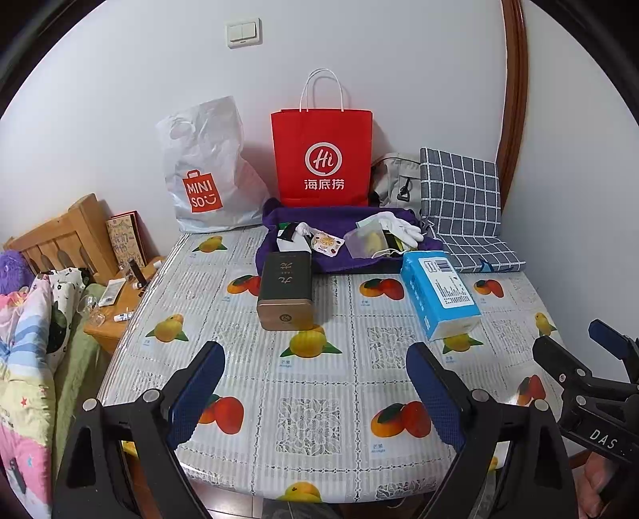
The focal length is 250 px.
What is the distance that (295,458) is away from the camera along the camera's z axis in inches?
9.19

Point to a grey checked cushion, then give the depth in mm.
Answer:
(458, 188), 504 mm

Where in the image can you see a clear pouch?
(369, 241)

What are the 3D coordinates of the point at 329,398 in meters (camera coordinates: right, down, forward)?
(0.018, 0.158, 0.294)

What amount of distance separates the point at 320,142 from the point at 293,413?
20.72 inches

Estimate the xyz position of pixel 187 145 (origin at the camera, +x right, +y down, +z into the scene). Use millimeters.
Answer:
(-263, -271, 399)

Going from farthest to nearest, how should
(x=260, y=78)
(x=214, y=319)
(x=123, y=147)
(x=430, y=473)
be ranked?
(x=123, y=147), (x=260, y=78), (x=214, y=319), (x=430, y=473)

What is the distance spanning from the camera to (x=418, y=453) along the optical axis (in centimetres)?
22.7

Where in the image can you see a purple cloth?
(344,224)

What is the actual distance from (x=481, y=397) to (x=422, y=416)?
257 mm

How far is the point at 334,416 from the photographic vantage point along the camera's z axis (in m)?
0.28

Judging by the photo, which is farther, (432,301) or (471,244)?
(471,244)

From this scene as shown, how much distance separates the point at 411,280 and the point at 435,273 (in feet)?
0.15

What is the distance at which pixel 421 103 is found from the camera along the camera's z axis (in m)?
0.51

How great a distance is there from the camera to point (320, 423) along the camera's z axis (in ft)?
0.88

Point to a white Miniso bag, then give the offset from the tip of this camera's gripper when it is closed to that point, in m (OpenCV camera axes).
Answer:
(207, 171), offset (-0.226, -0.257, 0.312)

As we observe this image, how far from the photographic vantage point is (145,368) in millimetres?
308

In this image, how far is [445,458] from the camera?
0.21 m

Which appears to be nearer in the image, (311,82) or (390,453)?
(390,453)

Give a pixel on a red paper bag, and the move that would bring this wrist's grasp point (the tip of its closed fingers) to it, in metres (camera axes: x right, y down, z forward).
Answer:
[323, 159], offset (0.019, -0.308, 0.394)

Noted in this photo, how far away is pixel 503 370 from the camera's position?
29.5cm

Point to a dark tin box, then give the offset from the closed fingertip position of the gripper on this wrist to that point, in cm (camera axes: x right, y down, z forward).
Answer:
[284, 290], offset (-4.4, -1.7, 22.3)

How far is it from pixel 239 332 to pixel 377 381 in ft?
0.73
